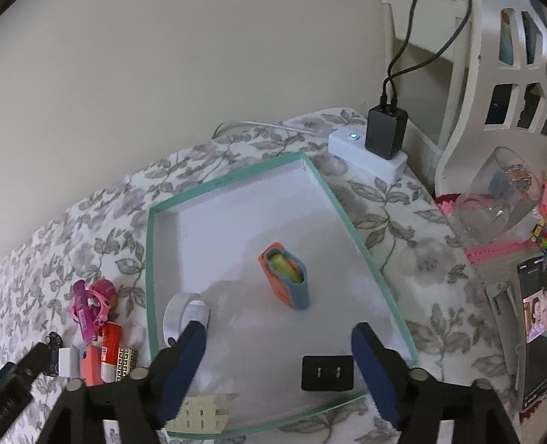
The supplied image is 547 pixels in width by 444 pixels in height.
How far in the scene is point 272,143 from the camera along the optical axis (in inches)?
16.18

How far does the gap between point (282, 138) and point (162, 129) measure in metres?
0.248

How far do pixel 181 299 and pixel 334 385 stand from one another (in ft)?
0.498

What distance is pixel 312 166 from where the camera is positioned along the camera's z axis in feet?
1.016

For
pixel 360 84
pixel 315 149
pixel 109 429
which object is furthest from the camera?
pixel 360 84

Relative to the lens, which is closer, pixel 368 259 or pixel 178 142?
pixel 368 259

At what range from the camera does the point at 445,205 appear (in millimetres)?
282

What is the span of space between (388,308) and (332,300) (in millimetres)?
57

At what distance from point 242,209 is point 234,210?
0.41 inches

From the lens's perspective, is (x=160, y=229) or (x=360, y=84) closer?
(x=160, y=229)

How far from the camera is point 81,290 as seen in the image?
0.230 meters

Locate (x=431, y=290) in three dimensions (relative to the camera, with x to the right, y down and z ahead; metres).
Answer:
(0.167, 0.066, 0.212)

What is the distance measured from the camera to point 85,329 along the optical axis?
203 mm

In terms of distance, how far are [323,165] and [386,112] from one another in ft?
0.415

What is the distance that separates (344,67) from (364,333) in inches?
19.77

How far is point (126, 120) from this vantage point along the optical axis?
40.8 cm

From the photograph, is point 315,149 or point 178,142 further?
point 178,142

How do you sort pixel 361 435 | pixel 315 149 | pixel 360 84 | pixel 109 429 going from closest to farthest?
pixel 361 435 → pixel 109 429 → pixel 315 149 → pixel 360 84

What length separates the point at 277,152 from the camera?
0.390m

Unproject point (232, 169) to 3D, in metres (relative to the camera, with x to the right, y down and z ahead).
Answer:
(-0.064, -0.085, 0.382)

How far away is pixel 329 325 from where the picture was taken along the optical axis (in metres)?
0.211

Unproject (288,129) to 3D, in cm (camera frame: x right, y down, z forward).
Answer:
(2.7, -17.1, 42.9)

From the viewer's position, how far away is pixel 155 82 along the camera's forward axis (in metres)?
0.374
